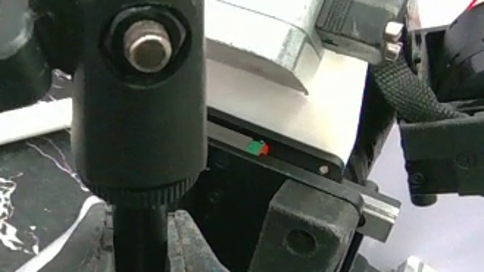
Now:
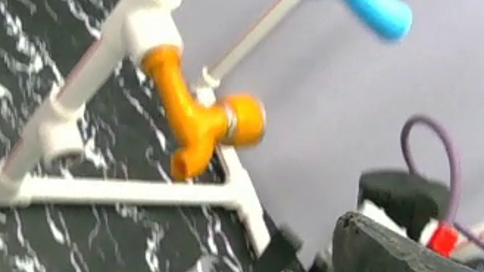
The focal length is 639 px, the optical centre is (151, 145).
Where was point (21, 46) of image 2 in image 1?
out of view
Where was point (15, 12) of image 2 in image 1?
out of view
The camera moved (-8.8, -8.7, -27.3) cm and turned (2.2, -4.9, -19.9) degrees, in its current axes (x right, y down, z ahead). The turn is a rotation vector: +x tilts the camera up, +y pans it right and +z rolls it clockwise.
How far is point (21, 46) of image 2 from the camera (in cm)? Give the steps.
Match in image 1: out of view, so can't triangulate
Estimated depth: about 82.0 cm
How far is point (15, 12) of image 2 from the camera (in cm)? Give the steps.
Match in image 1: out of view, so can't triangulate
Estimated depth: about 84.8 cm
